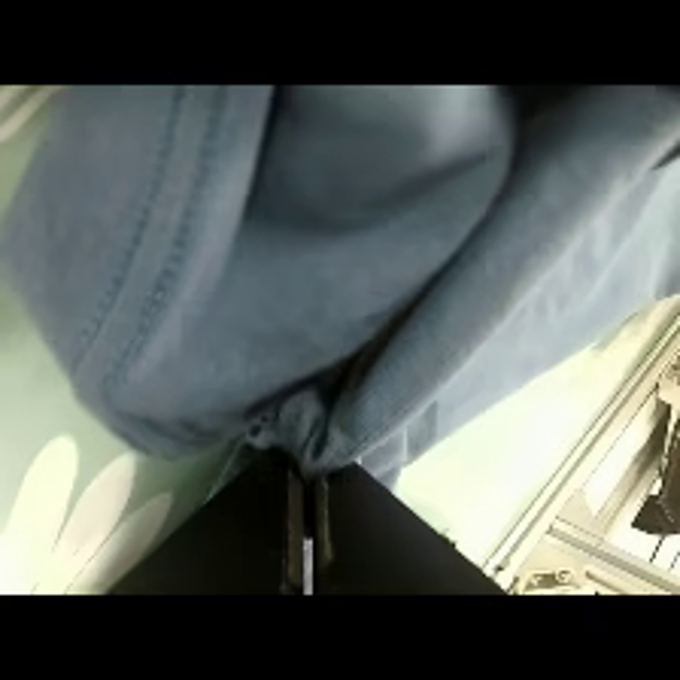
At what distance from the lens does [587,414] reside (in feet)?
1.465

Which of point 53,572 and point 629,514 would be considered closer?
point 53,572

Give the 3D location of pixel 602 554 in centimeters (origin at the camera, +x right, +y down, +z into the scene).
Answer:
(15.7, 11.1, 40.2)

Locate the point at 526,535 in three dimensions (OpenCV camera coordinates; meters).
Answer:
(0.118, 0.104, 0.412)

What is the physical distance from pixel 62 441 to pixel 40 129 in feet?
0.230

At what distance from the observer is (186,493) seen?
0.204 m

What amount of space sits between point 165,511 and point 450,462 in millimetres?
157

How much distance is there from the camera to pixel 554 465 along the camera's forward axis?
1.409 ft

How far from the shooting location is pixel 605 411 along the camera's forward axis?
47.3 centimetres

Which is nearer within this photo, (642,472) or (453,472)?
(453,472)

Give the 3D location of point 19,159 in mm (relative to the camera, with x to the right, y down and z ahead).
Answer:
(-56, -37, 138)

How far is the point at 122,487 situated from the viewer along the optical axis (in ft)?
0.613

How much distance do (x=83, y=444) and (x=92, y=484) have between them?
1.2 centimetres

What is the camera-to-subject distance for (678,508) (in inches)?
24.86

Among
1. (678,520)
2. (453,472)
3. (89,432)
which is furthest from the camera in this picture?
(678,520)

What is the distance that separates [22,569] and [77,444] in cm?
3.2

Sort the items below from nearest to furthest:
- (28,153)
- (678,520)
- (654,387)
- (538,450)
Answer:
(28,153) < (538,450) < (654,387) < (678,520)

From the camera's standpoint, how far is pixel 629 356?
477mm

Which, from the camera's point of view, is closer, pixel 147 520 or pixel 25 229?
pixel 25 229

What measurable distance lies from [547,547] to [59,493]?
0.319 metres

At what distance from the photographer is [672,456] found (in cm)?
61.0

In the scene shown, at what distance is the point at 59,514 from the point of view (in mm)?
175
